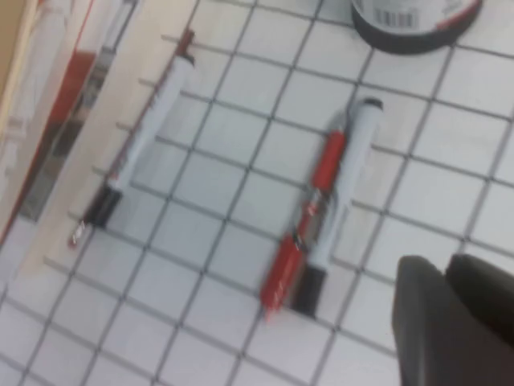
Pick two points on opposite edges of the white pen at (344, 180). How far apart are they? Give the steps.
True span: about 14.8 cm
Edge pixels: (300, 311), (372, 98)
Span in pixels = sqrt((372 - 300)^2 + (311 - 98)^2) = 225 px
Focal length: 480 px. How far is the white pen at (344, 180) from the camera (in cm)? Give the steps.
Distance = focal length * true span / span in pixels = 480 * 14.8 / 225 = 31.6 cm
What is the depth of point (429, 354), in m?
0.067
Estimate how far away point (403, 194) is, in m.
0.307
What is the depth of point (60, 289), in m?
0.369
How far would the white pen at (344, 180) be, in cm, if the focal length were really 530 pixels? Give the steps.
Distance = focal length * true span / span in pixels = 530 * 14.8 / 225 = 34.9 cm
